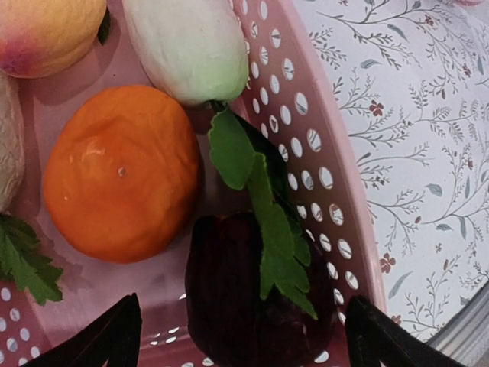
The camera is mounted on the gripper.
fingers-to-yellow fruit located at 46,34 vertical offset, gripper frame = Up: 11.3 cm.
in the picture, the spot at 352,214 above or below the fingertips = Above.
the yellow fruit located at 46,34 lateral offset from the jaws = Left: 9.5 cm.
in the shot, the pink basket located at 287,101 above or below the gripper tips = Above.
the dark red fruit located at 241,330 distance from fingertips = 0.7 cm.
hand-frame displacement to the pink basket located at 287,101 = Right: 1.8 cm / up: 7.2 cm / forward: 4.4 cm.
